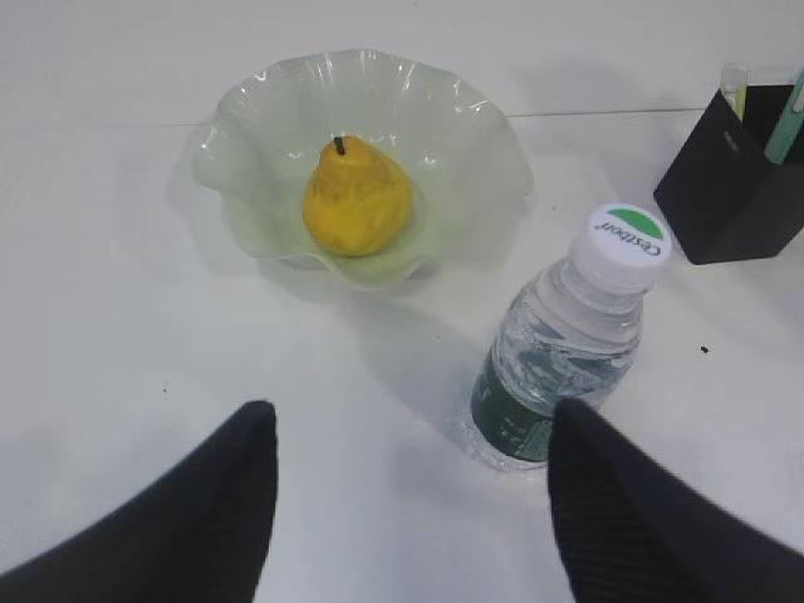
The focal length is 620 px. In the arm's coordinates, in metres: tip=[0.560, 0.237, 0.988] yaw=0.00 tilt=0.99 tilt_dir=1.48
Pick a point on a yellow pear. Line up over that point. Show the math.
Yellow pear: at (358, 201)
Spot straight below the gripper: below the image
Offset right in the image ≈ -0.010 m
Offset up in the image ≈ 0.217 m
Image right, in the arm's axes = (cos(yaw), sin(yaw)) = (cos(0.00), sin(0.00)) = (1.000, 0.000)
Image up, in the arm's axes = (-sin(yaw), cos(yaw)) = (0.000, 1.000)
Move = offset right · image right + offset up · image up = -0.010 · (1.000, 0.000) + 0.217 · (0.000, 1.000) = (-0.010, 0.217) m
New position = tip + move = (0.560, 0.237) + (-0.010, 0.217) = (0.550, 0.454) m
Distance to move = √((-0.010)² + 0.217²) = 0.217 m
Lined up already (within 0.02 m)? 0.217 ≥ 0.02, so no
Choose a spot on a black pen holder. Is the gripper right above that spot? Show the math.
Black pen holder: at (733, 206)
Spot straight below the gripper: below the image
Offset right in the image ≈ 0.234 m
Offset up in the image ≈ 0.237 m
Image right, in the arm's axes = (cos(yaw), sin(yaw)) = (cos(0.00), sin(0.00)) = (1.000, 0.000)
Image up, in the arm's axes = (-sin(yaw), cos(yaw)) = (0.000, 1.000)
Move = offset right · image right + offset up · image up = 0.234 · (1.000, 0.000) + 0.237 · (0.000, 1.000) = (0.234, 0.237) m
New position = tip + move = (0.560, 0.237) + (0.234, 0.237) = (0.794, 0.474) m
Distance to move = √(0.234² + 0.237²) = 0.333 m
Lined up (within 0.02 m)? 0.333 ≥ 0.02, so no
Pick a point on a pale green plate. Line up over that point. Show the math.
Pale green plate: at (456, 145)
Spot straight below the gripper: below the image
Offset right in the image ≈ 0.061 m
Offset up in the image ≈ 0.310 m
Image right, in the arm's axes = (cos(yaw), sin(yaw)) = (cos(0.00), sin(0.00)) = (1.000, 0.000)
Image up, in the arm's axes = (-sin(yaw), cos(yaw)) = (0.000, 1.000)
Move = offset right · image right + offset up · image up = 0.061 · (1.000, 0.000) + 0.310 · (0.000, 1.000) = (0.061, 0.310) m
New position = tip + move = (0.560, 0.237) + (0.061, 0.310) = (0.621, 0.547) m
Distance to move = √(0.061² + 0.310²) = 0.316 m
Lined up already (within 0.02 m)? 0.316 ≥ 0.02, so no
